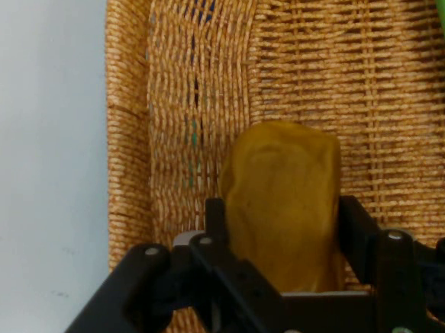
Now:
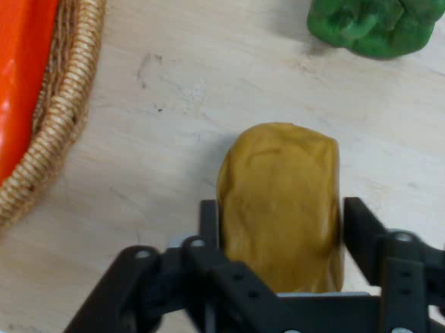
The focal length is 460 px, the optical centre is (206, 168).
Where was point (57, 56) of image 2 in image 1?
out of view
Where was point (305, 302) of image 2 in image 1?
on the gripper
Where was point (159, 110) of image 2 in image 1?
out of view
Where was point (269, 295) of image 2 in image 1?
on the gripper
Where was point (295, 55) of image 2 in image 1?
out of view
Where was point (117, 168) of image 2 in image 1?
out of view
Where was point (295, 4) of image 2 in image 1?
out of view
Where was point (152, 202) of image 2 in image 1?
out of view
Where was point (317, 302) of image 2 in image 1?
on the gripper
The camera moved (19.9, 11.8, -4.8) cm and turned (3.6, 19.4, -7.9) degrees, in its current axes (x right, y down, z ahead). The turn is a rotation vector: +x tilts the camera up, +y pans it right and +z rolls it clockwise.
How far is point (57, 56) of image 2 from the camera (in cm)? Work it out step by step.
Match in image 1: out of view, so can't triangulate
Depth ~ 24.8 cm
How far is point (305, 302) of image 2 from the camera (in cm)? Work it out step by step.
Match in image 1: it moves with the camera, so can't triangulate
Depth ~ 11.6 cm
